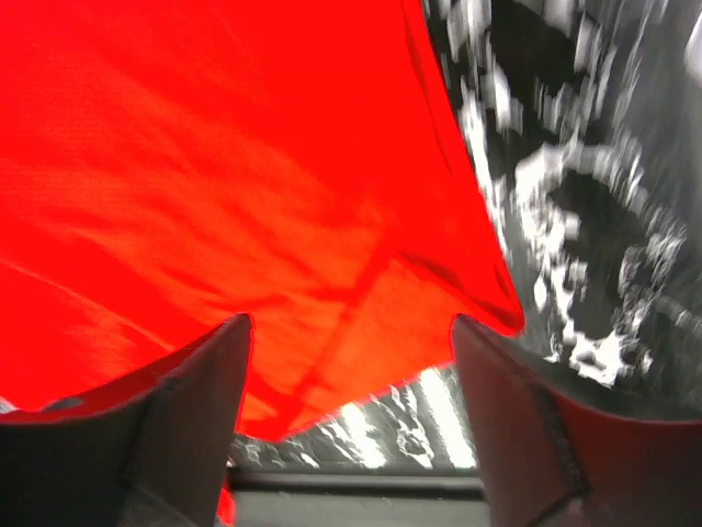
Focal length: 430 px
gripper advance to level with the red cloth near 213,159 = 13 centimetres
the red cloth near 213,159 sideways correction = left 8 centimetres
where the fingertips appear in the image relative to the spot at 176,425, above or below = above
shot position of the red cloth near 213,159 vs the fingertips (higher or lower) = higher
